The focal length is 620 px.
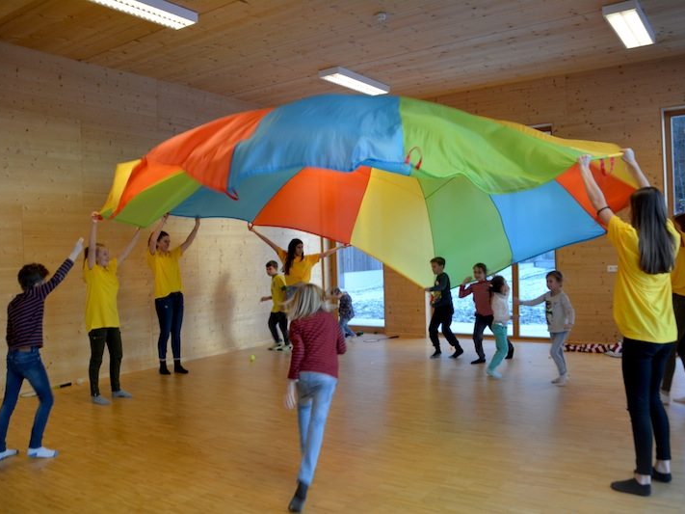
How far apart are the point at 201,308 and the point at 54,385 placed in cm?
224

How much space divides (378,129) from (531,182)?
908mm

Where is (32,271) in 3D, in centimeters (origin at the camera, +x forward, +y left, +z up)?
(417, 210, -10)

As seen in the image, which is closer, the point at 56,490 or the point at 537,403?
the point at 56,490

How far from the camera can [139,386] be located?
642 centimetres

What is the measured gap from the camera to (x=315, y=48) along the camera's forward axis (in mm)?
6758

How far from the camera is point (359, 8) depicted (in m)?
5.70

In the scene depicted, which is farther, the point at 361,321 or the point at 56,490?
the point at 361,321

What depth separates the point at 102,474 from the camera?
387 cm

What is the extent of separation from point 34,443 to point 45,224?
2947 mm

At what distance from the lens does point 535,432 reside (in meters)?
4.47

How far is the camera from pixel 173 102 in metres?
7.88

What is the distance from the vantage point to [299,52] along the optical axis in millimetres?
6880

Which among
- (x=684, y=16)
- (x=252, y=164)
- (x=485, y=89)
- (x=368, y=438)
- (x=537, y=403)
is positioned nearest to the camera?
(x=252, y=164)

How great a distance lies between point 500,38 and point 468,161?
397cm

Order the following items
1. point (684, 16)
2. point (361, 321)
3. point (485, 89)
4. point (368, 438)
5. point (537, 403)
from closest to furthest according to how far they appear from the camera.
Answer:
point (368, 438) → point (537, 403) → point (684, 16) → point (485, 89) → point (361, 321)

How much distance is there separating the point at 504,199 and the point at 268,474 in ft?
8.34

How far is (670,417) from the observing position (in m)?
4.70

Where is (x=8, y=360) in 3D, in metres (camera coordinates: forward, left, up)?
(4.11, 2.23, -0.69)

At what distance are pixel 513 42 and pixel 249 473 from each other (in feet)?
17.7

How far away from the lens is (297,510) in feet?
10.6

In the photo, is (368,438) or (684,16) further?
(684,16)

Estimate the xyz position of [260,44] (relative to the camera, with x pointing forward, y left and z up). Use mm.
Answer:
(6592, 869, 2248)
